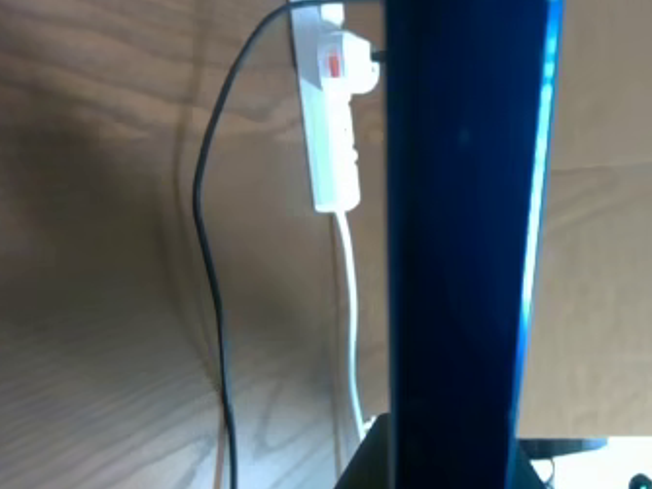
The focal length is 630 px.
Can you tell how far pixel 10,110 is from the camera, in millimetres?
around 292 millimetres
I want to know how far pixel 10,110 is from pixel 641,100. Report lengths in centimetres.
around 79.4 centimetres
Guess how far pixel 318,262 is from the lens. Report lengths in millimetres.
around 579 millimetres
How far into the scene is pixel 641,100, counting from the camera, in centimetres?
around 82.2 centimetres
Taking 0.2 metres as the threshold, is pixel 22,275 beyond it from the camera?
yes
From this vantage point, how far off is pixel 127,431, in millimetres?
around 346 millimetres
